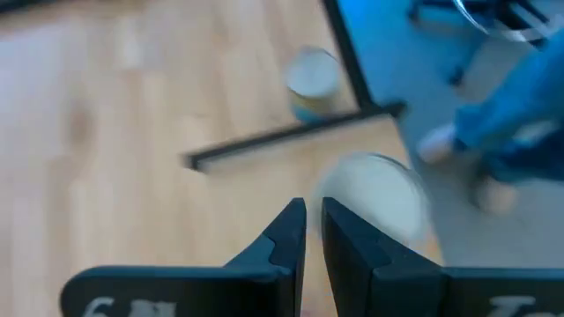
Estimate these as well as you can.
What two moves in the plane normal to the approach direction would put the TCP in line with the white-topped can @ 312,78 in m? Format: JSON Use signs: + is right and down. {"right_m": 0.023, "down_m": -0.031}
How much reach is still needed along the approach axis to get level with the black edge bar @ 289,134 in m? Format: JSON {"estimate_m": 0.149}
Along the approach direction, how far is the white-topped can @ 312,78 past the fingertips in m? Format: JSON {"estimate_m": 0.269}
